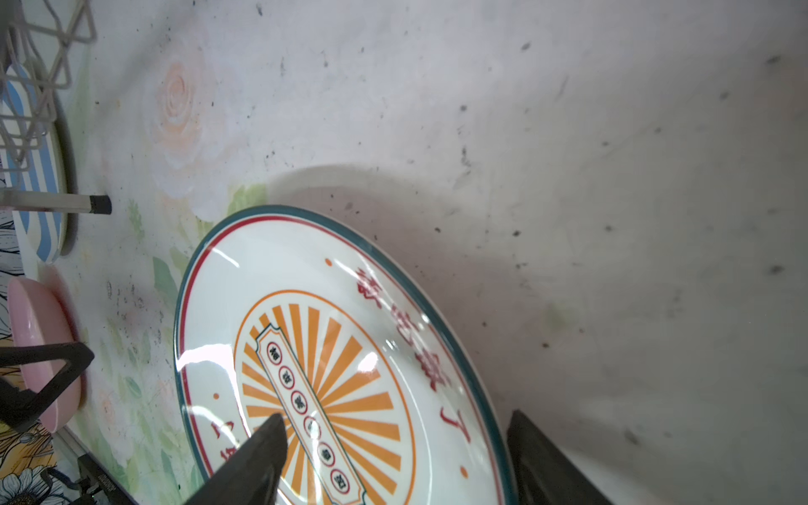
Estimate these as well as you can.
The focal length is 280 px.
(1) How far must I push the gripper forward so the fingertips line up with the pale plate at (309, 333) in m? Format: JSON
Solution: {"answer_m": 0.046}
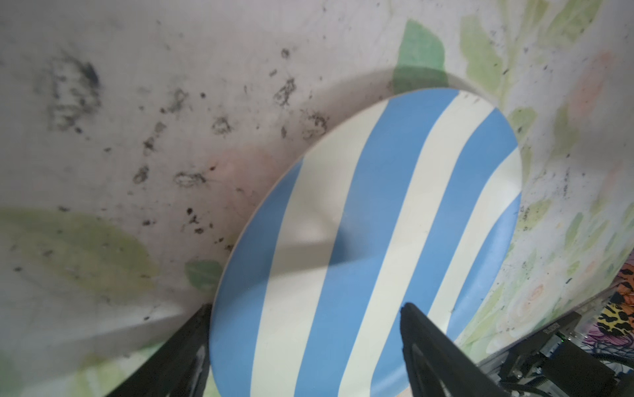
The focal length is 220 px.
(2) How far must I push the gripper forward so the fingertips line up with the blue-white striped plate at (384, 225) in m? Format: JSON
Solution: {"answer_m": 0.029}
